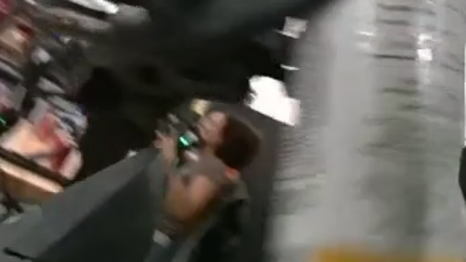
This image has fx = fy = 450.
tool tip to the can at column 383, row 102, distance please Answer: ~3.1 cm
